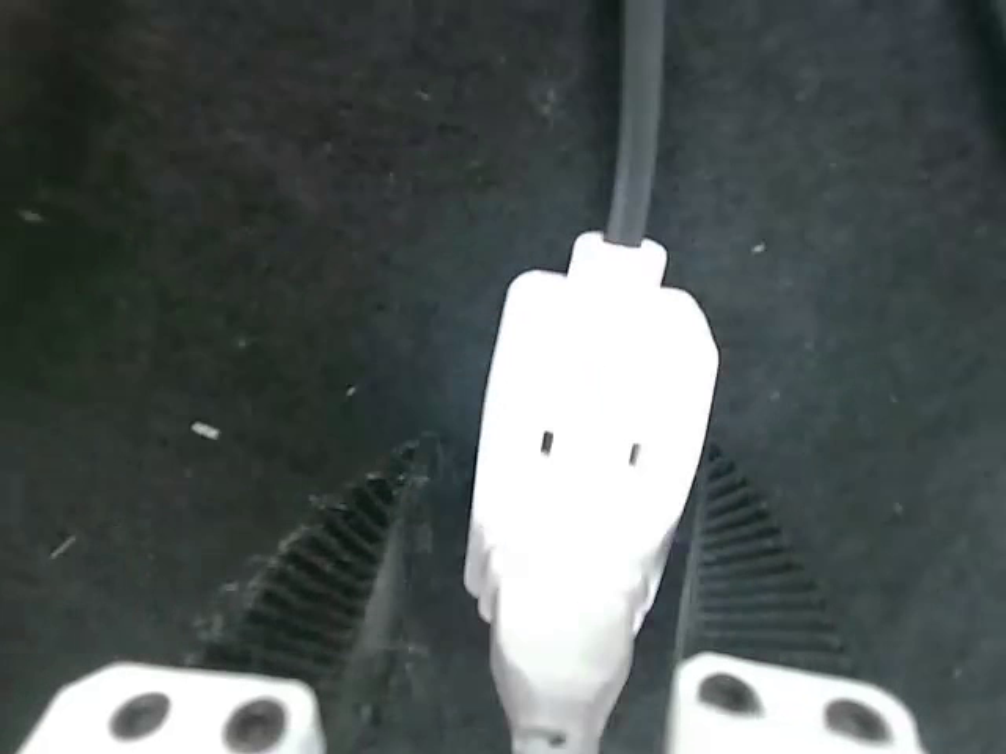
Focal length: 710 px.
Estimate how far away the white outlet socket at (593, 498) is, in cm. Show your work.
True span: about 3.0 cm
Edge pixels: (476, 475), (679, 516)
Span in pixels = sqrt((679 - 476)^2 + (516 - 475)^2) = 207 px
Distance from the camera = focal length * true span / span in pixels = 710 * 3.0 / 207 = 10.3 cm
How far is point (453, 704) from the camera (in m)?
0.15
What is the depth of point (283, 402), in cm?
11.8
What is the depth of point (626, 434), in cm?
9.9
